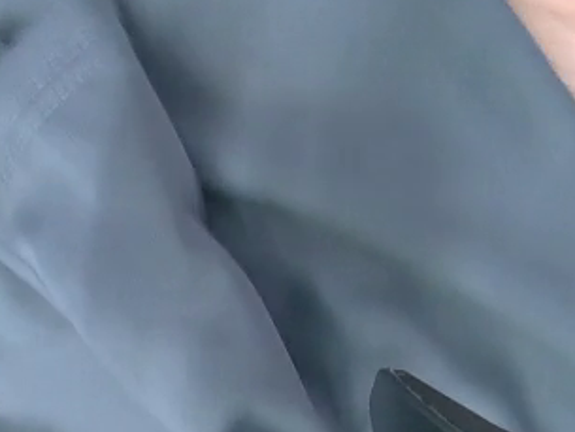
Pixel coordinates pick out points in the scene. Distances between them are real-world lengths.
Between the point at (x=379, y=325) and the point at (x=246, y=155), the distance is 61 mm.
In this image, the depth of the point at (x=462, y=344) is roughly 209 mm.
The range from the camera to the point at (x=389, y=127) is 200 mm.
The distance between the camera and the point at (x=204, y=351) comes out to 202 mm.
The camera is separated from the point at (x=208, y=204) by 212 mm.
